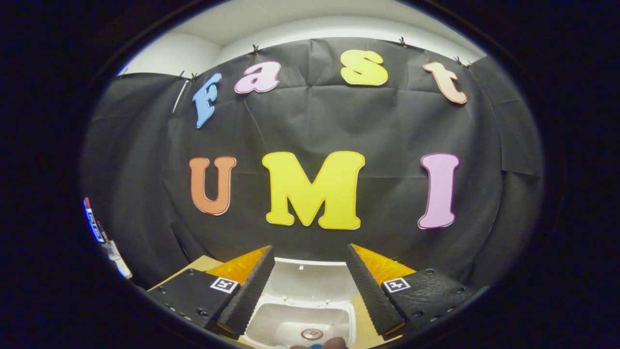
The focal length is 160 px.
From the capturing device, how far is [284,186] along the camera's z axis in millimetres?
519

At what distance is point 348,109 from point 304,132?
0.179 meters

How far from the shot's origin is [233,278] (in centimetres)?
7.3

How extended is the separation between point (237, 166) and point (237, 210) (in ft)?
0.649

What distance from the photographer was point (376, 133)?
45.4 cm

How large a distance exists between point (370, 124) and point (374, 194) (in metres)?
0.262

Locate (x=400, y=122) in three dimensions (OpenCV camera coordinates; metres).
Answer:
(0.308, -0.224, 0.427)

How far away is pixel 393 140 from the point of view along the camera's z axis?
441mm

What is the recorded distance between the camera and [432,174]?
38.7 cm

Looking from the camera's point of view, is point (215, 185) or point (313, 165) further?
point (215, 185)

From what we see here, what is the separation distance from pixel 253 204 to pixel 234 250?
293 mm

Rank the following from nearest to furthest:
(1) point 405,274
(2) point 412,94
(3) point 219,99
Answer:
(1) point 405,274, (2) point 412,94, (3) point 219,99

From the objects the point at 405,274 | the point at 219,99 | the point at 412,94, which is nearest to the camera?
the point at 405,274

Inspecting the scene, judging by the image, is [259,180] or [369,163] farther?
[259,180]

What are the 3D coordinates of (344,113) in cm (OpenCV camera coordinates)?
(11.4, -26.0, 47.4)

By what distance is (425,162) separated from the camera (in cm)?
39.8

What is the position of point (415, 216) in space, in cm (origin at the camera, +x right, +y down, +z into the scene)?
(35.2, 14.1, 41.9)

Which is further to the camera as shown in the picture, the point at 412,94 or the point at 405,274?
the point at 412,94

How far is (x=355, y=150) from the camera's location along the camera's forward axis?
18.55 inches

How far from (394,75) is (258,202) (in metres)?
0.791

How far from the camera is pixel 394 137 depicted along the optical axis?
0.439 meters

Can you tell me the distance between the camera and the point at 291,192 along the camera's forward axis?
51.5 cm

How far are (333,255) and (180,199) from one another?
32.37 inches
